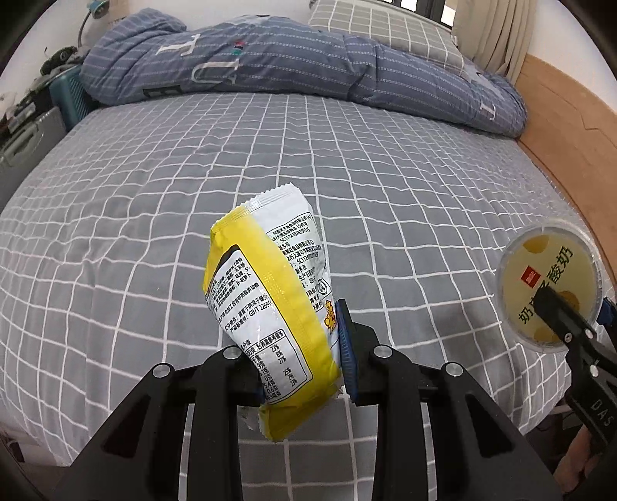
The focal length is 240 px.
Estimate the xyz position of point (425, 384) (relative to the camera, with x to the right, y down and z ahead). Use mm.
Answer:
(40, 44, 64)

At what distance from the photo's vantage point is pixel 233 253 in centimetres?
9.4

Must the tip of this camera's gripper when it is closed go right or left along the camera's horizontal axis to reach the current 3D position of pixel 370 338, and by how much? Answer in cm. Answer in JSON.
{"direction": "right", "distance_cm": 2.6}

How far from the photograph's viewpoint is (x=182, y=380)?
6.6 cm

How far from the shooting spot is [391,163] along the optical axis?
0.379m

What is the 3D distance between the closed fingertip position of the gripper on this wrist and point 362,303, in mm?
95

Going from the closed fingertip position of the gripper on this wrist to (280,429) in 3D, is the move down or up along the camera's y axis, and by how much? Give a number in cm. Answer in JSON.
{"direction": "down", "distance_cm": 3.5}

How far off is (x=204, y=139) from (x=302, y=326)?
1.370 feet

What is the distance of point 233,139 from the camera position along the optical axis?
0.375m

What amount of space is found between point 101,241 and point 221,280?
9.61 inches

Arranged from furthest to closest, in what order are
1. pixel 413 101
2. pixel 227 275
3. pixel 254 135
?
pixel 413 101
pixel 254 135
pixel 227 275

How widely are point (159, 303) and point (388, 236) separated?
24.8cm

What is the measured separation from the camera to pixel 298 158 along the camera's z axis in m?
0.347

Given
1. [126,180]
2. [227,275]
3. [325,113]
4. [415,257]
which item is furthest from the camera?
[325,113]

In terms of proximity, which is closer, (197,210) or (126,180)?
(197,210)

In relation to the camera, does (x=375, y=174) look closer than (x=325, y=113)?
Yes

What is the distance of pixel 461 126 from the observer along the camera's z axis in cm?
69.7

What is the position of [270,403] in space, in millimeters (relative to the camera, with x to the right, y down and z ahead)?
(-13, 55, 74)

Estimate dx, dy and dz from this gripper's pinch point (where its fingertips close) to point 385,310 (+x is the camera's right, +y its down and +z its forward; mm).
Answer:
(74, 18, 76)

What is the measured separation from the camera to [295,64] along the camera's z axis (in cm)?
49.5

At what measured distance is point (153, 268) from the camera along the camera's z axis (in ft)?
0.644

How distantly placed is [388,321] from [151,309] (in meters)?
0.213

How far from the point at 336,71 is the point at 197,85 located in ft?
1.380

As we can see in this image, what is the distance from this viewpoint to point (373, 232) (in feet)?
0.862

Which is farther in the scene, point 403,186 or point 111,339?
point 403,186

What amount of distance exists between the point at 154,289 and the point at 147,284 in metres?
0.011

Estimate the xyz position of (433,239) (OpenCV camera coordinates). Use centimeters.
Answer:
(16.1, -1.7, 26.8)
